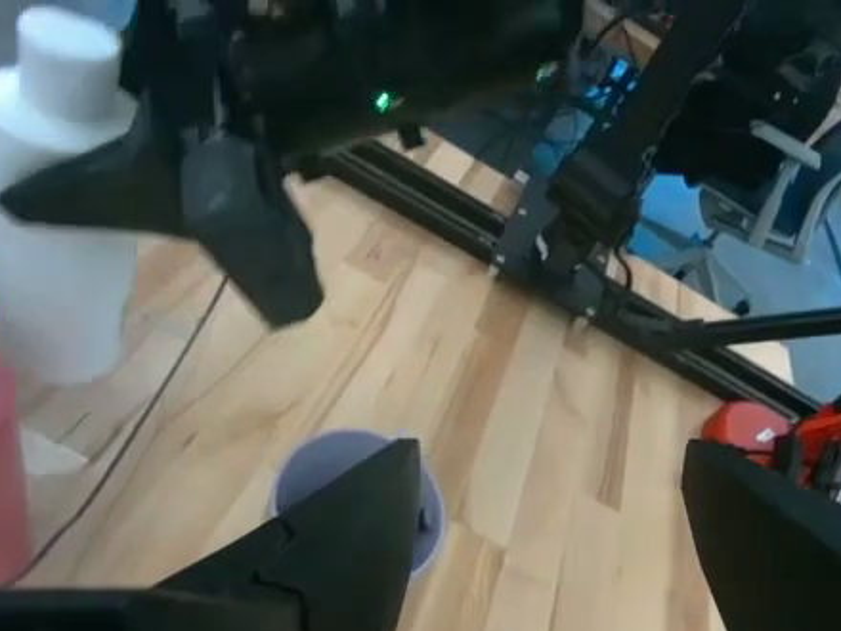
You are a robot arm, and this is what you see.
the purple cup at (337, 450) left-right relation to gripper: left
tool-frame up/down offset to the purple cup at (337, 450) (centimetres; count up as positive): -8.8
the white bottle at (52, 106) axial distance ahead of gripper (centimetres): 11.4
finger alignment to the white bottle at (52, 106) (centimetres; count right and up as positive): -15.7, 6.2
